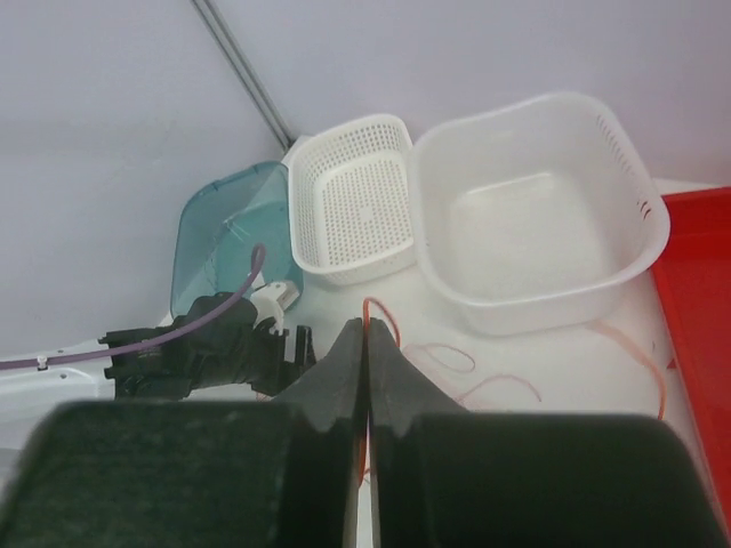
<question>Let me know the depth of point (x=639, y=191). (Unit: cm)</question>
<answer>About 53.9 cm.</answer>
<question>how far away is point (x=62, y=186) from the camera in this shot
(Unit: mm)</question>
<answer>Roughly 734 mm.</answer>
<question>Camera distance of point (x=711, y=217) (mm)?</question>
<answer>I'd estimate 597 mm.</answer>
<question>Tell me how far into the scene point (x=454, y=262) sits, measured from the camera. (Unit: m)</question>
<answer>0.715 m or so.</answer>
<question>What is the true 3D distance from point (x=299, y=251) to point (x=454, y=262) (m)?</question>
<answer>0.255 m or so.</answer>
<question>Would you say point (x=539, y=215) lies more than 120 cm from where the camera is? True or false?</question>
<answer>False.</answer>
